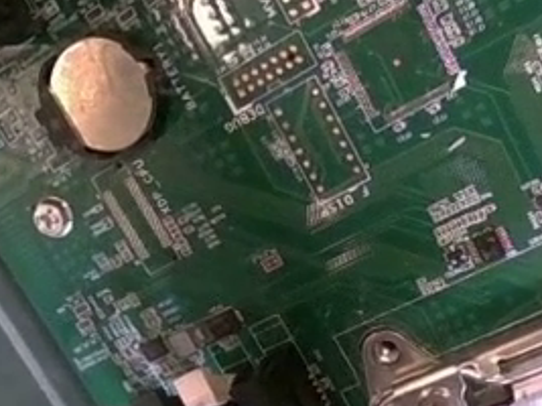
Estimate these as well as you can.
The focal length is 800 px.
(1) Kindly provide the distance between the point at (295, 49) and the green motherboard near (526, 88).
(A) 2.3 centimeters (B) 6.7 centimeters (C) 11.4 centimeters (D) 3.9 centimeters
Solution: D
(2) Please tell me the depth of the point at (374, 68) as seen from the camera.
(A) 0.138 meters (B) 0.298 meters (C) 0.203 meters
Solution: A
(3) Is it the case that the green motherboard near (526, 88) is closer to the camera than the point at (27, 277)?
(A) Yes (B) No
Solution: A
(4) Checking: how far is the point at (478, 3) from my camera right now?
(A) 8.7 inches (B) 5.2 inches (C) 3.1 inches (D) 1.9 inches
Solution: B
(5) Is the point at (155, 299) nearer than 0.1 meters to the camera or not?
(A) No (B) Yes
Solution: A
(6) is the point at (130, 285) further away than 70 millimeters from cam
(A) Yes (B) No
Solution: A
